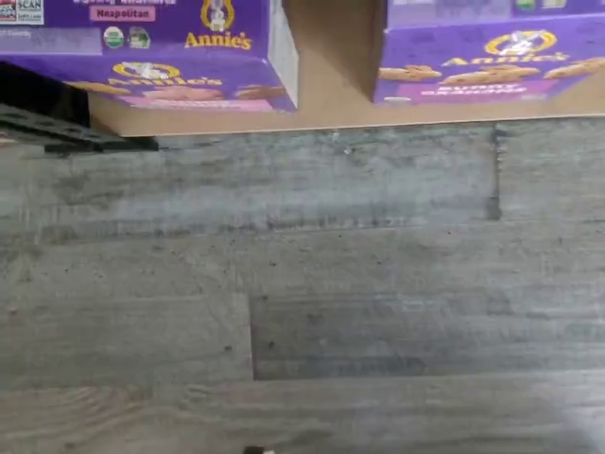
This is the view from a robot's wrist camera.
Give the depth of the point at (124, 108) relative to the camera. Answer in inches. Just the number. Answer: 18.9
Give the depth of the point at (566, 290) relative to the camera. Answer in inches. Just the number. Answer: 20.9
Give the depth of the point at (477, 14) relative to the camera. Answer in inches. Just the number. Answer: 10.3
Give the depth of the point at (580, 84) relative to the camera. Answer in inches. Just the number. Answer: 17.8
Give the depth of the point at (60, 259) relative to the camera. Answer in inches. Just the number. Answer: 22.4
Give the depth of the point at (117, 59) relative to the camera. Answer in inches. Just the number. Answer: 11.2
